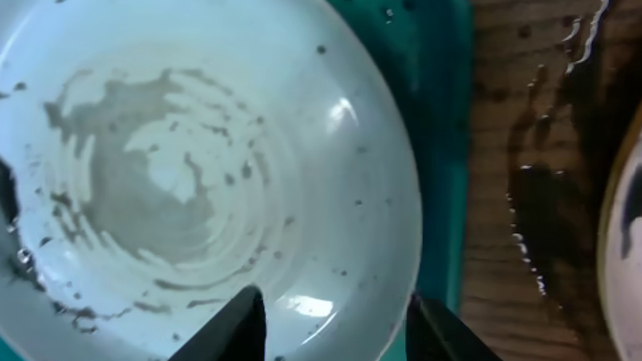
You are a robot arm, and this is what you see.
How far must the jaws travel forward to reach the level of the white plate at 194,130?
7.0 cm
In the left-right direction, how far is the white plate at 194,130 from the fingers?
Left by 4.9 cm
